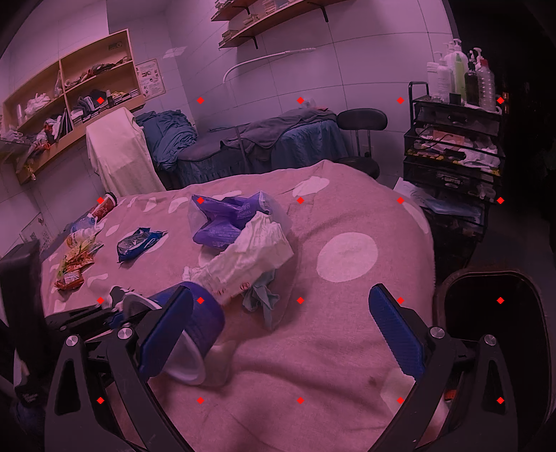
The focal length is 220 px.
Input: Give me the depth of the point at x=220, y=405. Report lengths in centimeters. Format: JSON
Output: {"value_cm": 12.6}
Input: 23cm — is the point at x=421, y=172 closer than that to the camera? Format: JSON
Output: {"value": false}
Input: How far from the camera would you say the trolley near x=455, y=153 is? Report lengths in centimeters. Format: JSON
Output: {"value_cm": 44.3}
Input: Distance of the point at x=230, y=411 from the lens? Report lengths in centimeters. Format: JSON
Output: {"value_cm": 12.0}
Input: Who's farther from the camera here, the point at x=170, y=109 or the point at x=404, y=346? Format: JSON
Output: {"value": "point at x=170, y=109"}
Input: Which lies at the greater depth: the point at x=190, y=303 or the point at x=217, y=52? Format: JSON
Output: {"value": "point at x=217, y=52"}
